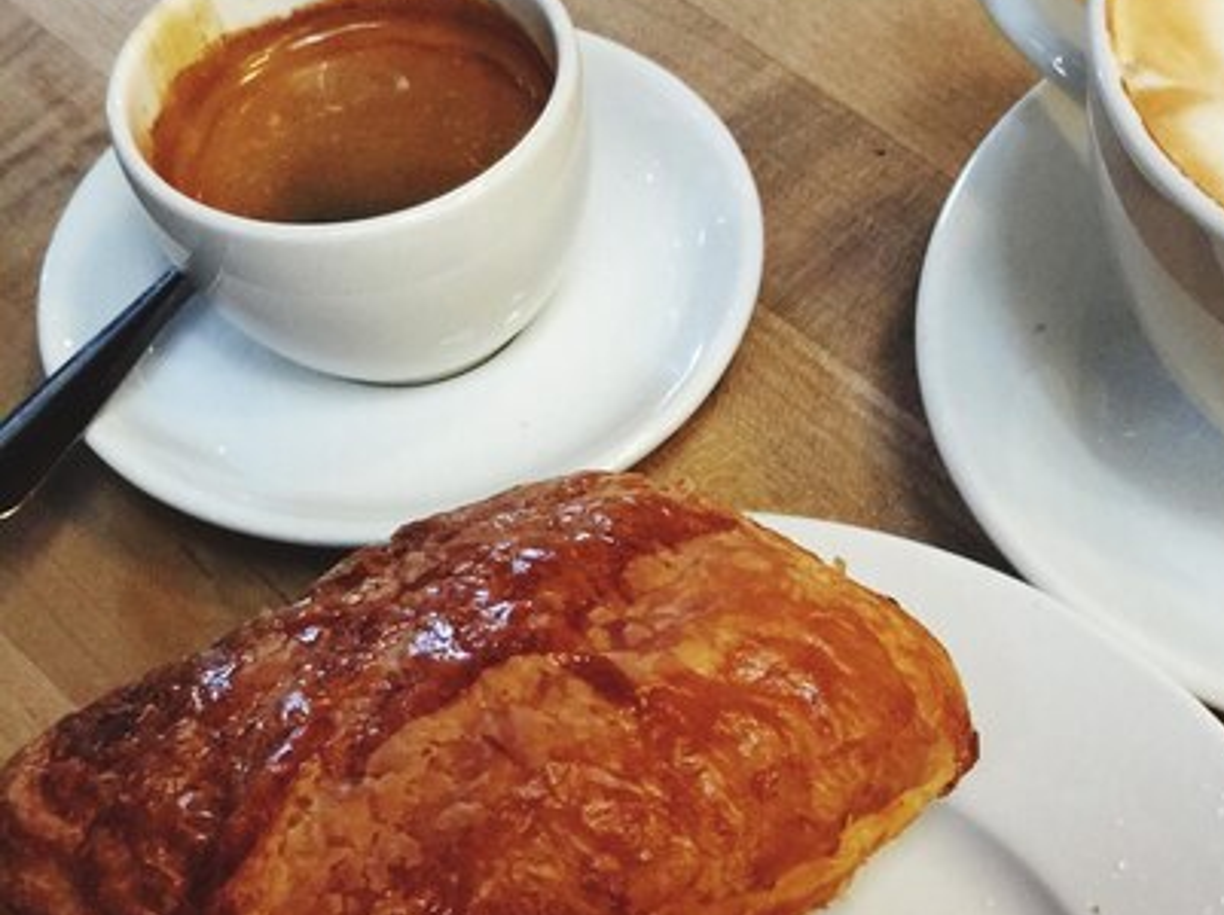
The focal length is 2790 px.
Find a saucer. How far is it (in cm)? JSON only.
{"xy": [480, 416], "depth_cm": 46.4}
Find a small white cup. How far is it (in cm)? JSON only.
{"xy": [370, 260], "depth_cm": 43.4}
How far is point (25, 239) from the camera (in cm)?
50.5
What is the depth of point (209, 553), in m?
0.457
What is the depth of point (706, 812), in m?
0.364
